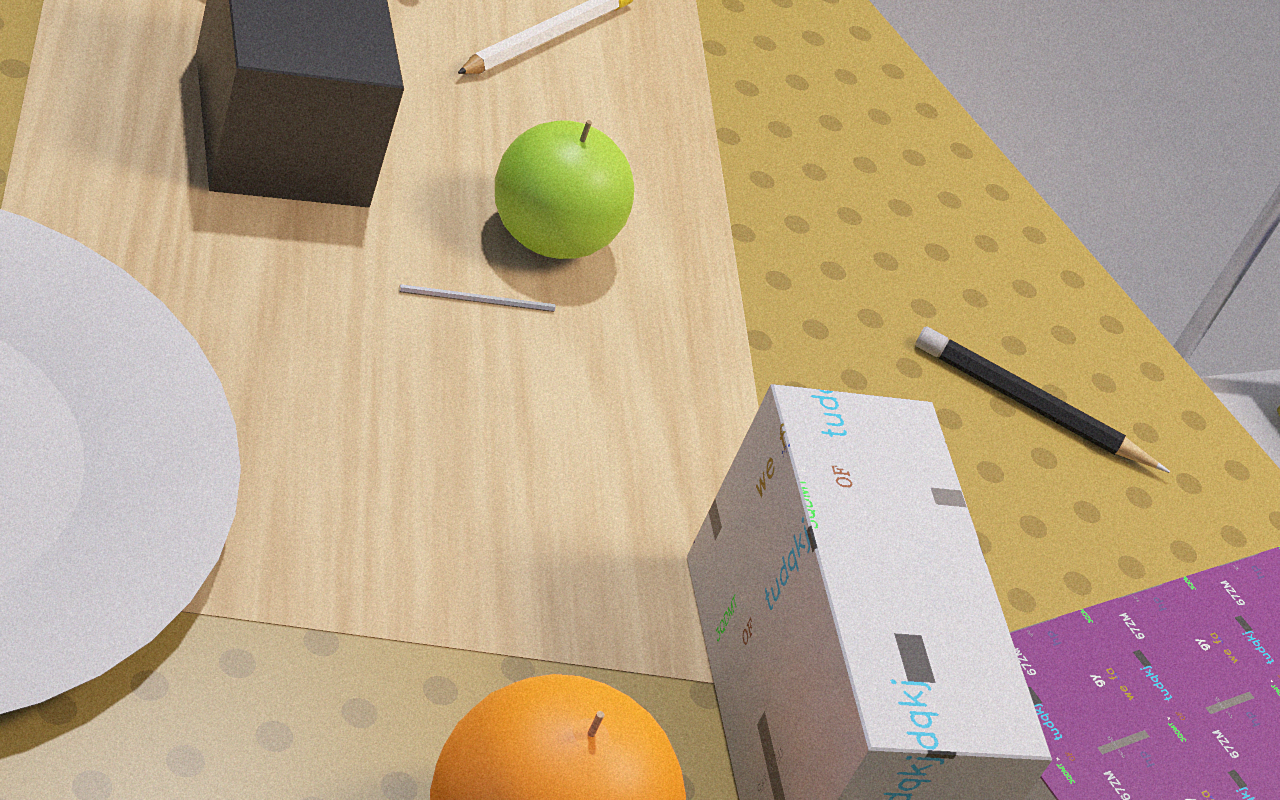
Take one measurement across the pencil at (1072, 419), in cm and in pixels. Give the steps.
True span ≈ 12.5 cm
Edge pixels: (919, 335), (1168, 471)
Span in pixels = √((1168 − 919)² + (471 − 335)²) = 284 px
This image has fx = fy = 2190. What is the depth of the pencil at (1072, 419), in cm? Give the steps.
Depth = focal length × true span / span in pixels = 2190 × 12.5 / 284 = 96.4 cm
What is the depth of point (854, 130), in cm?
108.9
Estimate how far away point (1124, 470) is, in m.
0.966
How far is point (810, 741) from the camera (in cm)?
71.8
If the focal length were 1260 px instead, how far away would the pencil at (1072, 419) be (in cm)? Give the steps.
Depth = focal length × true span / span in pixels = 1260 × 12.5 / 284 = 55.5 cm
